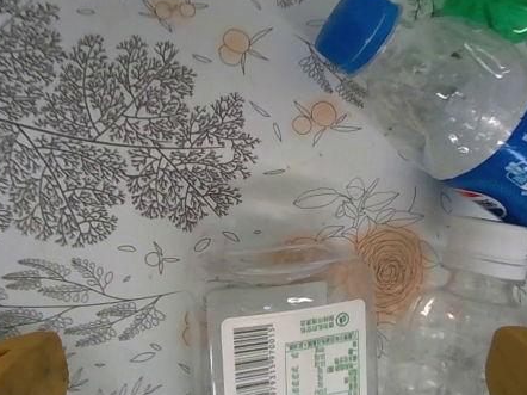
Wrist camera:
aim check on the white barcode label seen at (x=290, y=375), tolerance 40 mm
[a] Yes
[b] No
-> [b] No
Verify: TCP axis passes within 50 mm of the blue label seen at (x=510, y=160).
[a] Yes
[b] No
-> [b] No
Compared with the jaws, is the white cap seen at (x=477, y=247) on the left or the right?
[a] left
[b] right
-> [b] right
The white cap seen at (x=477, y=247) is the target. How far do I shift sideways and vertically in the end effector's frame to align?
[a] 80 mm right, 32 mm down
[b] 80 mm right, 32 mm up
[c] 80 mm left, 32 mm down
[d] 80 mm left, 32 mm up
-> [a] 80 mm right, 32 mm down
